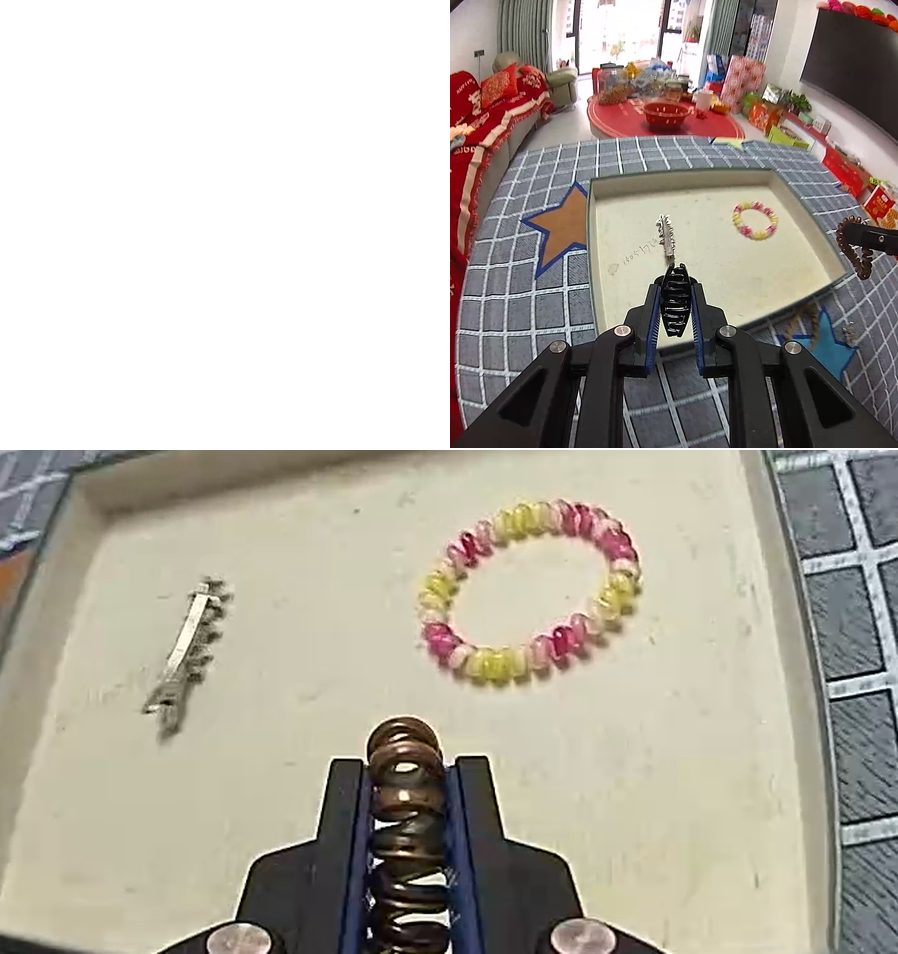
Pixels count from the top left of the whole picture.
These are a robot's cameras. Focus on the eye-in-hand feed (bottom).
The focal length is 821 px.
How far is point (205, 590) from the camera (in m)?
0.314
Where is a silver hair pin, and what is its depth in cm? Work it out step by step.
Pixel: (185, 660)
Opposite edges: (159, 724), (221, 581)
Size in the image = sqrt((221 - 159)^2 + (724 - 581)^2) = 156 px
True size ≈ 6.1 cm
Depth = focal length * true size / size in the image = 821 * 6.1 / 156 = 32.1 cm
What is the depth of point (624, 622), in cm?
24.5
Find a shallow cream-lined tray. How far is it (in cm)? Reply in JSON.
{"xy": [787, 605], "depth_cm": 21.2}
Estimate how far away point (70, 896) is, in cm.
26.3
